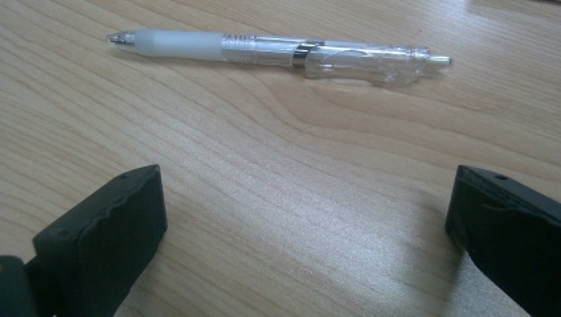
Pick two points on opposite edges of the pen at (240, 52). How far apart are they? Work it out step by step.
Real span: about 14.6 cm
Endpoints: (112, 43), (446, 68)
Apparent span = sqrt((446 - 112)^2 + (68 - 43)^2) = 335 px
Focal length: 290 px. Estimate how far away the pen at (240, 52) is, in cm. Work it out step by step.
Depth = focal length * real span / apparent span = 290 * 14.6 / 335 = 12.6 cm
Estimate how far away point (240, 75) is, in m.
0.126
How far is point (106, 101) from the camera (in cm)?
12.1
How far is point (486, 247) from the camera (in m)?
0.072
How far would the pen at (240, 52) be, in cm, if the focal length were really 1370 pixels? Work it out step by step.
Depth = focal length * real span / apparent span = 1370 * 14.6 / 335 = 59.7 cm
